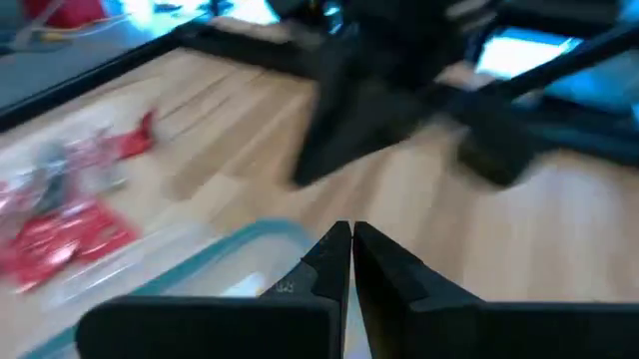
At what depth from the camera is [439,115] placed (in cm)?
17.6

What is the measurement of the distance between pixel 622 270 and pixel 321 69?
32.1 centimetres

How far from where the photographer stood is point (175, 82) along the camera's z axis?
50.5 cm

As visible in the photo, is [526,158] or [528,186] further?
[528,186]

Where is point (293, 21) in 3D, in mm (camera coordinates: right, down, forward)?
(-19, -104, 209)

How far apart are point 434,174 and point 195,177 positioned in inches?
10.65

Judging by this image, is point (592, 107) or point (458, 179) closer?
point (458, 179)

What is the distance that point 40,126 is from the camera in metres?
0.417

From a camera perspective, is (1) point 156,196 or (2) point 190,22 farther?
(2) point 190,22

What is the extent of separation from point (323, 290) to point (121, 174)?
37.2cm

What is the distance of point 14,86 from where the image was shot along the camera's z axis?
2.225 m

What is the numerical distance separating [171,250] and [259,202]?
0.304 feet

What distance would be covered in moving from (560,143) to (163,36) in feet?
2.139

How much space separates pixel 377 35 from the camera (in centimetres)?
17.9

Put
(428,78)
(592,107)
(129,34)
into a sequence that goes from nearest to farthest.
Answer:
(428,78)
(592,107)
(129,34)

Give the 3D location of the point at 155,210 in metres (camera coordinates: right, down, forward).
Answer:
(-0.168, 0.029, 0.323)

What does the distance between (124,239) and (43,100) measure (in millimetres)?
293

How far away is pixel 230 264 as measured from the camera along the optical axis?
282mm

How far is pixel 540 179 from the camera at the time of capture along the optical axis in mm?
365

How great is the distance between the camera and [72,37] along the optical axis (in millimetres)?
2781

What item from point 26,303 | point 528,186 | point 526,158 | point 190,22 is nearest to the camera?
point 526,158

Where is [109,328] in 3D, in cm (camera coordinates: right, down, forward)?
(-2.5, 1.7, 3.7)

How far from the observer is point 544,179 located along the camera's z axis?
367mm
